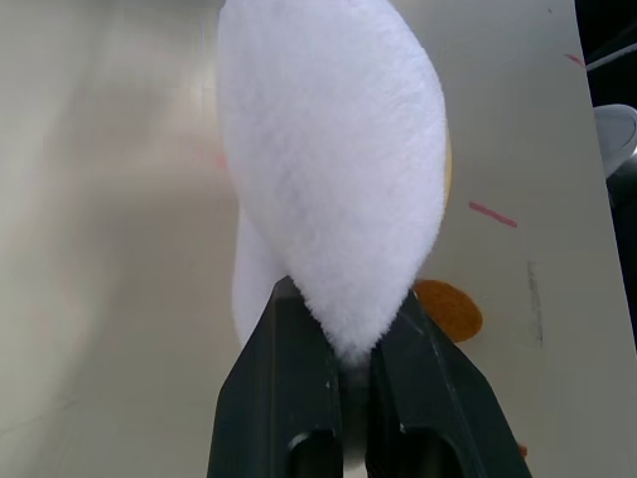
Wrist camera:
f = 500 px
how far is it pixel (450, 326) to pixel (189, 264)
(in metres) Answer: 0.067
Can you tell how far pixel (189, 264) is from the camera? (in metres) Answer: 0.116
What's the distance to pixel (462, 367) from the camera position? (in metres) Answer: 0.065
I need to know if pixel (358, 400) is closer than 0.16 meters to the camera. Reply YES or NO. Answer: YES.
